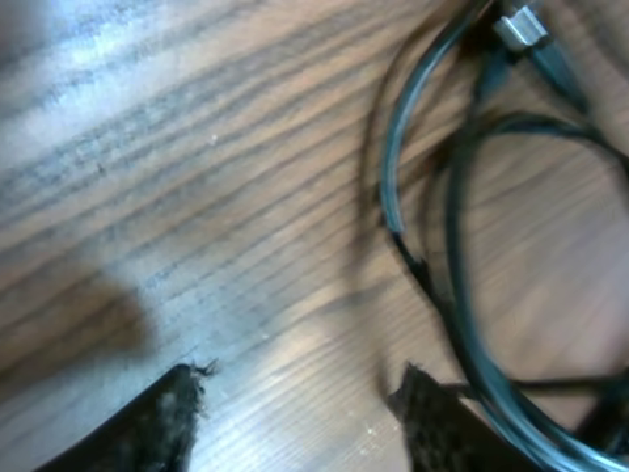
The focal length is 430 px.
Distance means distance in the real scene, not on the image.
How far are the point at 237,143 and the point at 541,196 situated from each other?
166 millimetres

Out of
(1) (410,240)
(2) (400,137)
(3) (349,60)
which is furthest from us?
(1) (410,240)

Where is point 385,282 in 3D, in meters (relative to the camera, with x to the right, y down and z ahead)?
(0.025, 0.016, 0.150)

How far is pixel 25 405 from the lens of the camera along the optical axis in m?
0.086

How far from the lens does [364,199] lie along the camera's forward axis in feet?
0.422

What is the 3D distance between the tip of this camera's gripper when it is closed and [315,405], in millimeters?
60

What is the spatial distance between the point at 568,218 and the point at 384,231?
15.1 centimetres

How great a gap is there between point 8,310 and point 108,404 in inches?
1.33

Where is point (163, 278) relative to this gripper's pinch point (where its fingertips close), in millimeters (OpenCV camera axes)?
(-31, -24, 1)

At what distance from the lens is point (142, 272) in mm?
92

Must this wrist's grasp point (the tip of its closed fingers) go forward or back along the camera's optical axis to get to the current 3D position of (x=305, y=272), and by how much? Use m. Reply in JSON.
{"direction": "forward", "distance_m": 0.028}

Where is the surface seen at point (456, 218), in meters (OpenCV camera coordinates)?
(0.054, -0.007, 0.164)

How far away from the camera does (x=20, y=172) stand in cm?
7.2

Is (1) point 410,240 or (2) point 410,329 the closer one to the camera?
(1) point 410,240

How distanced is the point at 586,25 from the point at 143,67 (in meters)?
0.181

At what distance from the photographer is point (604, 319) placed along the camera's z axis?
0.364m

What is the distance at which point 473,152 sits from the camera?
0.156 m

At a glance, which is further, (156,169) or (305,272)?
(305,272)

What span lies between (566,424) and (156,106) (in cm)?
47.7

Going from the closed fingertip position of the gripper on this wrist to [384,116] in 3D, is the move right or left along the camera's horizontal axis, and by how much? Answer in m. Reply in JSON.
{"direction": "right", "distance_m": 0.023}

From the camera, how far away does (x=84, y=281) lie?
0.085 meters

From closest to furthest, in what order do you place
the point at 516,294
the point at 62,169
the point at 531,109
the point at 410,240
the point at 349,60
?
the point at 62,169
the point at 349,60
the point at 410,240
the point at 531,109
the point at 516,294

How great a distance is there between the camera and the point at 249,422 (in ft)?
0.431

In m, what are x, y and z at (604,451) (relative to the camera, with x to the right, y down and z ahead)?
(0.293, 0.218, 0.433)

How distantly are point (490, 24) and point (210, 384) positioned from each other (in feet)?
0.458

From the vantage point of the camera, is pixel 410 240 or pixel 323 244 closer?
pixel 323 244

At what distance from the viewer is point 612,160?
0.813 feet
